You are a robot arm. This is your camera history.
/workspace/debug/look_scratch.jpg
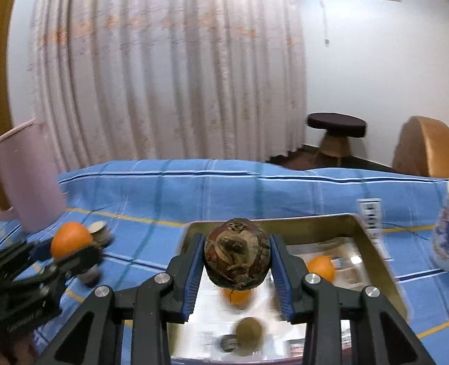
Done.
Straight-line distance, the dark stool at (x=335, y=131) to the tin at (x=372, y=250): 177cm.
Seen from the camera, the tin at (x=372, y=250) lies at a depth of 16cm.
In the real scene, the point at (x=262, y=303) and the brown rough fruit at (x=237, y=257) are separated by 11cm, point to point.
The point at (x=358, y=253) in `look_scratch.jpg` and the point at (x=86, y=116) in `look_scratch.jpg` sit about 111cm from each other.
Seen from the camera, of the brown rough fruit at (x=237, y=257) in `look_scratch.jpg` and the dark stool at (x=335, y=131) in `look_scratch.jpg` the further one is the dark stool.
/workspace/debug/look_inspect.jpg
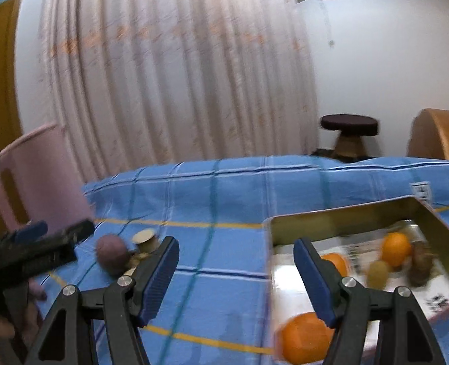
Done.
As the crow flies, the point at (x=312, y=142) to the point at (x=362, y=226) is 229cm.
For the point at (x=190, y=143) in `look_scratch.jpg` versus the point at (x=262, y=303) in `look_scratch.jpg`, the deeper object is the point at (x=190, y=143) in `look_scratch.jpg`.
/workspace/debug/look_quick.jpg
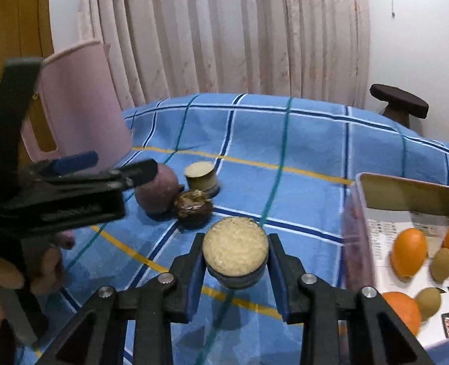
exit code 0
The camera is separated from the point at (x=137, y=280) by 15cm.
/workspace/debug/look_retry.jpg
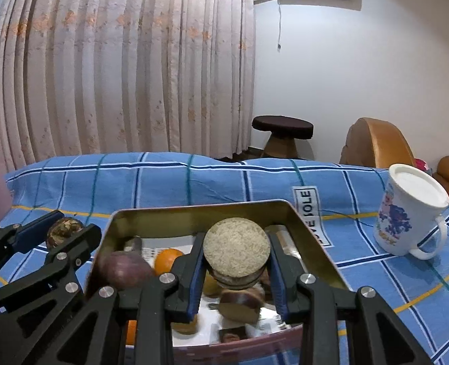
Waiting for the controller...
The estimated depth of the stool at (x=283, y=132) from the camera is 179cm.
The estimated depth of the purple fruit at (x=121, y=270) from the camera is 13cm.
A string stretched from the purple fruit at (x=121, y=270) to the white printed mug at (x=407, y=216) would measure 29cm.
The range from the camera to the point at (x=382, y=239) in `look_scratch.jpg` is 21cm.
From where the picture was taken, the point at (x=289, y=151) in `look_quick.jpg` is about 24cm away.
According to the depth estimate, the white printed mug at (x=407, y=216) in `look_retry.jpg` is 16cm from the camera.
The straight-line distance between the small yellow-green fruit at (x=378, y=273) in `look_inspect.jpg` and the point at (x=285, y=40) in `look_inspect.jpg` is 213cm.
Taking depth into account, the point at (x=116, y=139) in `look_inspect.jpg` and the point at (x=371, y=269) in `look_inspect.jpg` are 102cm apart.
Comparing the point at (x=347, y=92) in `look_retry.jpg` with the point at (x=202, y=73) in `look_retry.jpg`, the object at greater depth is the point at (x=347, y=92) in `look_retry.jpg`.
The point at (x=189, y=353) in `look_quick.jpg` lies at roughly 10cm from the camera.
